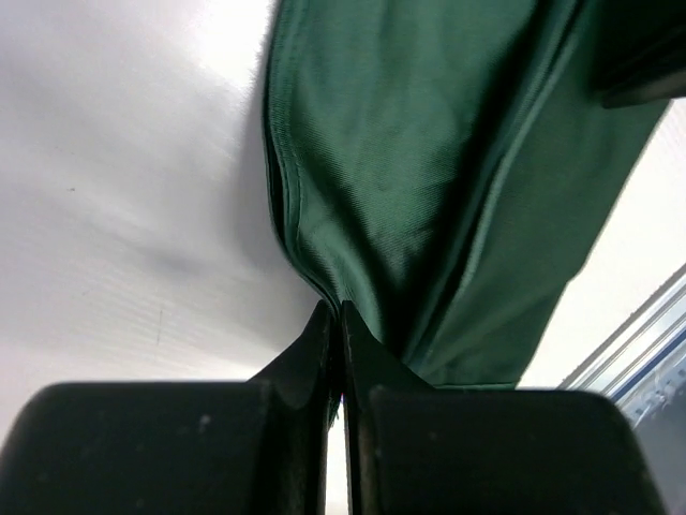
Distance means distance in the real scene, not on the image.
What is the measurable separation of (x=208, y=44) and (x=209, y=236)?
60mm

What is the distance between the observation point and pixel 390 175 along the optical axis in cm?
15.1

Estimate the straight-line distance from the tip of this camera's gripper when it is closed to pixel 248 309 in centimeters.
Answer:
3.8

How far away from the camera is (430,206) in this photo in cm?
16.4

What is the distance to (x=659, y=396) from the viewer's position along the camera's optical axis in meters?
0.348

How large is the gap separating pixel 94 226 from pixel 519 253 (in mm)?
167

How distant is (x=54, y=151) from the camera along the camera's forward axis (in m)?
0.117

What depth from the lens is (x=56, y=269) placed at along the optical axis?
134mm

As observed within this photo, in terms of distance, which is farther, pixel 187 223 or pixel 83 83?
pixel 187 223

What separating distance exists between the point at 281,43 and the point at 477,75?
0.069m

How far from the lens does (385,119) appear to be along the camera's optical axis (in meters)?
0.141

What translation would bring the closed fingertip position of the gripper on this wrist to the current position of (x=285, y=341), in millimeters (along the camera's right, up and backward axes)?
(-22, -17, -32)

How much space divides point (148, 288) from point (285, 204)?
57mm

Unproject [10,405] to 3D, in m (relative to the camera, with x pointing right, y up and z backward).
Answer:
(-0.122, -0.053, -0.152)

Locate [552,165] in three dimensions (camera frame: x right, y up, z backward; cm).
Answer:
(8.6, 3.9, -17.2)

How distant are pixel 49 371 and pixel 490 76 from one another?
0.190 meters

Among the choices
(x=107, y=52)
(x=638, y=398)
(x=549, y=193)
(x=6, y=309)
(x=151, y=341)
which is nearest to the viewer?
(x=107, y=52)

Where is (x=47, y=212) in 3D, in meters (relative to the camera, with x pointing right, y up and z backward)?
(-0.089, 0.014, -0.124)

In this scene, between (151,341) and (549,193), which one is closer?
(151,341)

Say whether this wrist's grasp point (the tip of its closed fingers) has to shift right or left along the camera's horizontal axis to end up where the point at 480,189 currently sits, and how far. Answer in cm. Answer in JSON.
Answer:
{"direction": "right", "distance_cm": 5.7}

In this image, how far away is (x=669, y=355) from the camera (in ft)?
1.039

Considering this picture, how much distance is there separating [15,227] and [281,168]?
0.081 m

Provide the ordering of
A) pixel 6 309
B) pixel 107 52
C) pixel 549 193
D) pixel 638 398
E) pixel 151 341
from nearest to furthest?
pixel 107 52
pixel 6 309
pixel 151 341
pixel 549 193
pixel 638 398

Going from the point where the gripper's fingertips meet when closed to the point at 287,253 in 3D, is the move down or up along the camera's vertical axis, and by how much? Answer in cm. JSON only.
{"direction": "up", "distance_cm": 2.0}

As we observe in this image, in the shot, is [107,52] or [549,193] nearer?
[107,52]

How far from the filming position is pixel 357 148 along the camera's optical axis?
0.142 meters

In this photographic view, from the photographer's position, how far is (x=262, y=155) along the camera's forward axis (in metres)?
0.138
